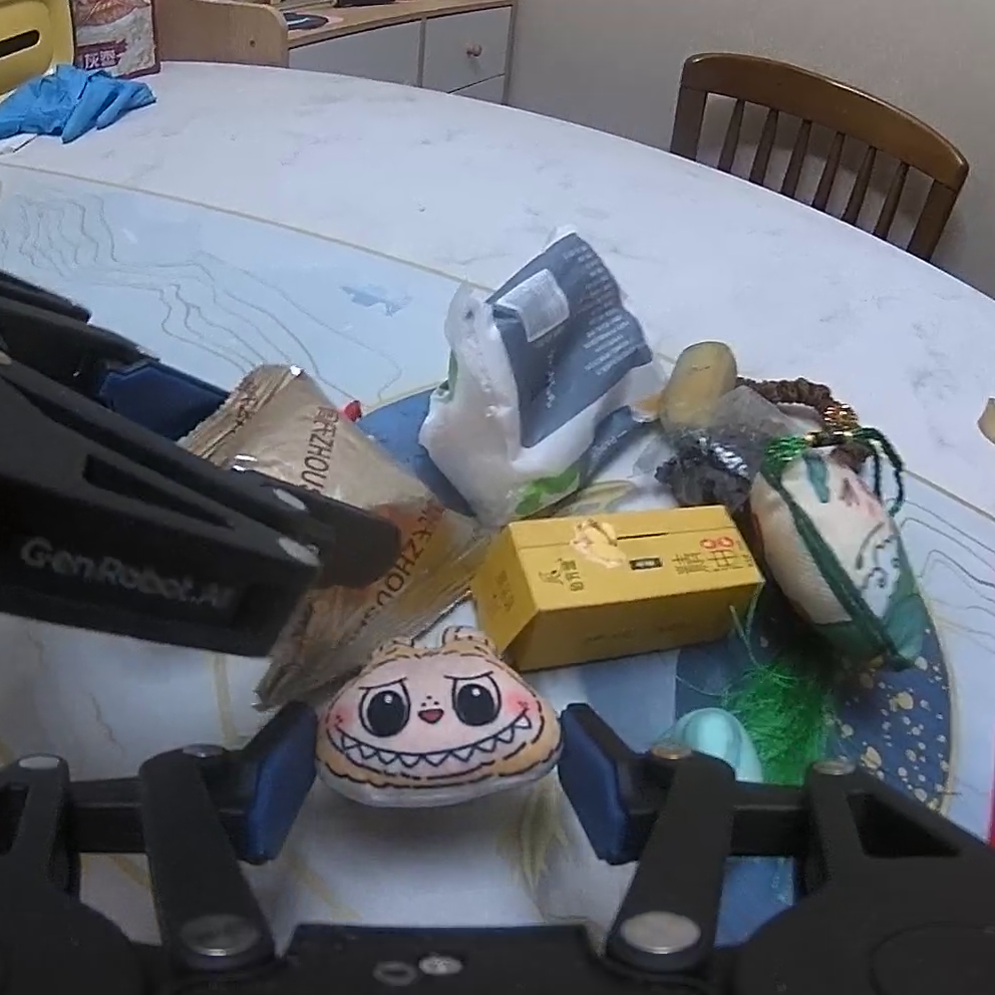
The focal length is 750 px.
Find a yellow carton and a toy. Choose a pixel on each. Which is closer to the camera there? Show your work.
Yellow carton: at (567, 591), depth ≈ 17.6 cm
Toy: at (433, 727), depth ≈ 12.4 cm
Depths: 12.4 < 17.6
Closer: toy
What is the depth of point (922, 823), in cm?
7.4
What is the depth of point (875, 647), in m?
0.173
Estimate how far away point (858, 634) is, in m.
0.173
